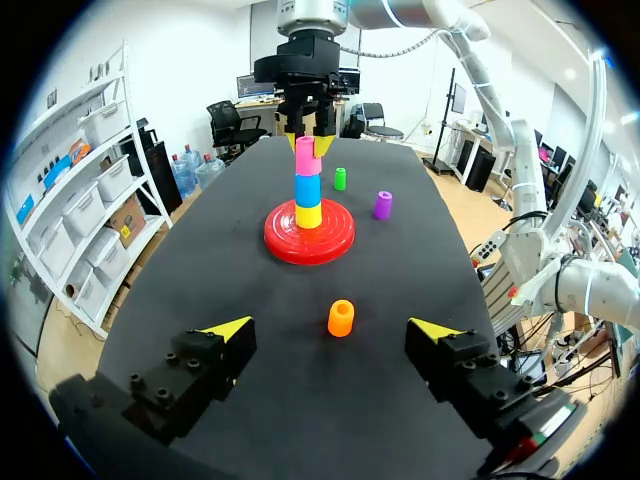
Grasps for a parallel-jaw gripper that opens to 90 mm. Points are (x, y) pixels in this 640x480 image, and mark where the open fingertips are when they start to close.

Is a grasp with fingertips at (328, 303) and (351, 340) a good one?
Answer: Yes

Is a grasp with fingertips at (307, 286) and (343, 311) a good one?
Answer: No

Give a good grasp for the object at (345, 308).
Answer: [[320, 317], [359, 324]]

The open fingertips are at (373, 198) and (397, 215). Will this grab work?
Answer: Yes

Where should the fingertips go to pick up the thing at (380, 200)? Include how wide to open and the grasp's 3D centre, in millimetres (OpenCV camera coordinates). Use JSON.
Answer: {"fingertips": [[370, 205], [394, 210]], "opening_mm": 53, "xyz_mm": [112, -77, 436]}

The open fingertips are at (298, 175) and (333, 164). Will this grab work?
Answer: Yes

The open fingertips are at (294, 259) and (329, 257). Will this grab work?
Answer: No

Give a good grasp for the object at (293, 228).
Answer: [[289, 167], [327, 166]]

